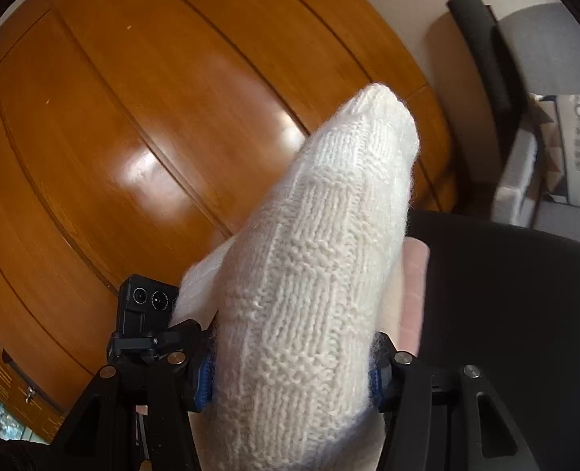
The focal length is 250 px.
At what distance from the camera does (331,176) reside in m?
0.106

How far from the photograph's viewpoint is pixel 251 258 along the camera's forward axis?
0.099m

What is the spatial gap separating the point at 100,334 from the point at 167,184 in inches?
20.52

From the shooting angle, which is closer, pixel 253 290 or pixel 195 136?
pixel 253 290

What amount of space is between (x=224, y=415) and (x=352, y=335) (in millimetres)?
56

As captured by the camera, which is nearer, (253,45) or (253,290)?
(253,290)

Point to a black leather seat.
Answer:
(511, 299)

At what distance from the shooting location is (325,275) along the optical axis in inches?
3.34

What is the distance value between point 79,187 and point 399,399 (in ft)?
2.578

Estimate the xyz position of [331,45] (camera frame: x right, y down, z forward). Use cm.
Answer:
(15.3, -70.2, 69.7)

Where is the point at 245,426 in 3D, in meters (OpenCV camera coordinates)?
(-0.015, 0.065, 0.064)

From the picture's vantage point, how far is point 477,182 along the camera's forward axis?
1046mm

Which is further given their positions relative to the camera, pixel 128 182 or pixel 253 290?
pixel 128 182

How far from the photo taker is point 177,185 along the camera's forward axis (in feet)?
1.978

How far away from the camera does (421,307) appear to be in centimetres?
30.4

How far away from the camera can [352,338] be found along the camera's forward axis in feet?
0.258

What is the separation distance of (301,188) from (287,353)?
0.068 m

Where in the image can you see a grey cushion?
(551, 60)

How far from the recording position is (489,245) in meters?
0.313
